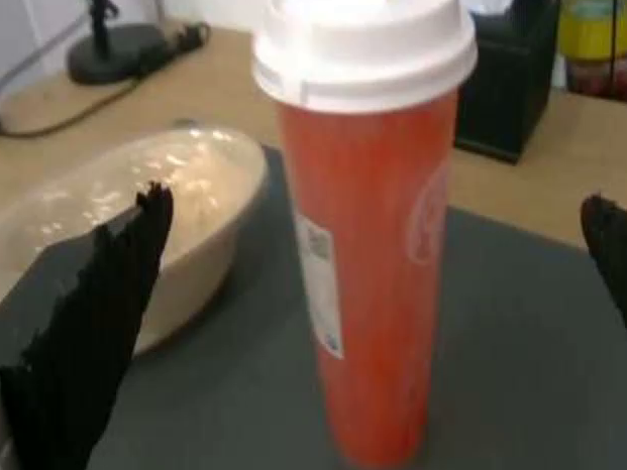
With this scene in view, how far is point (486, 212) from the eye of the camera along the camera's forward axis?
43.3 cm

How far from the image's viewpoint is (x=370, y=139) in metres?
0.180

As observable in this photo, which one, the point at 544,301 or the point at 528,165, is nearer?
the point at 544,301

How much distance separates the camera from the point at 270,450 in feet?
0.979

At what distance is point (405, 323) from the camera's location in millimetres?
232

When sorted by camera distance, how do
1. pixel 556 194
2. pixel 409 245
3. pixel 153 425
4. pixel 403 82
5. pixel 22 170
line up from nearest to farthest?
pixel 403 82, pixel 409 245, pixel 153 425, pixel 556 194, pixel 22 170

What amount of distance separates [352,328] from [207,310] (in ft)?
0.599

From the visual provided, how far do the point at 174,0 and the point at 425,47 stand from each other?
821 millimetres

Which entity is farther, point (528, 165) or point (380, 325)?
point (528, 165)

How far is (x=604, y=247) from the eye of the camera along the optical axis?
11.1 centimetres

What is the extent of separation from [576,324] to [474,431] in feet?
0.349

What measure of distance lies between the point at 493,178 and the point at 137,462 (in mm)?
356

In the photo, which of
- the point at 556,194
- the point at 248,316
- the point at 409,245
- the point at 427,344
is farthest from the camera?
the point at 556,194

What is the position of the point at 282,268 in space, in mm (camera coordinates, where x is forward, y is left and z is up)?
(407, 25, -20)

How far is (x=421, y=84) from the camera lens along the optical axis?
17.5 centimetres

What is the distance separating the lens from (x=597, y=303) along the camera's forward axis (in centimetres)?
34.6

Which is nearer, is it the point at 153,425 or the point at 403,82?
the point at 403,82

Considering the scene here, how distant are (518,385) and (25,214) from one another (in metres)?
0.351

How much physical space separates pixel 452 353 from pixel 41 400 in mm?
289

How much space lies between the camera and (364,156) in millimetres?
183

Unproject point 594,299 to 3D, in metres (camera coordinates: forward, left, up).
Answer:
(0.349, -0.205, -0.035)

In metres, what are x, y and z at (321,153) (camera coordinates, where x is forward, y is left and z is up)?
(0.187, -0.003, 0.023)

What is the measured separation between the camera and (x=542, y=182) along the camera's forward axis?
452 millimetres
